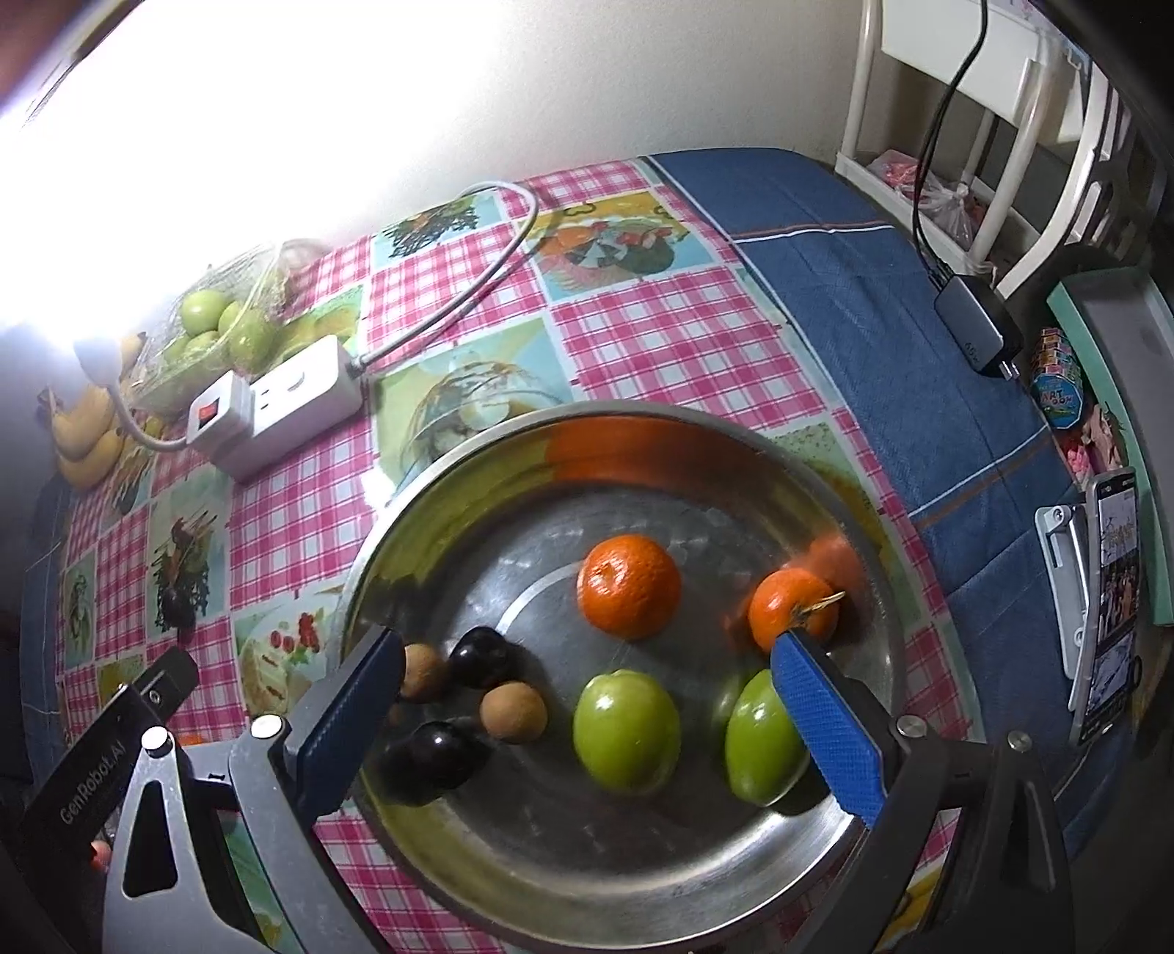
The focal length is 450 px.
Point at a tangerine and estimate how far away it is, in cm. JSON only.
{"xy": [629, 584], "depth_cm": 15.7}
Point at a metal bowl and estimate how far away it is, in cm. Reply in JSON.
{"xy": [532, 853], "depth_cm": 14.9}
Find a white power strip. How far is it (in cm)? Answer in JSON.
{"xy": [238, 425], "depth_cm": 20.8}
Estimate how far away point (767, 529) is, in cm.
18.5
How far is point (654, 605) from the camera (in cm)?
15.6
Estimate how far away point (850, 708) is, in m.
0.071
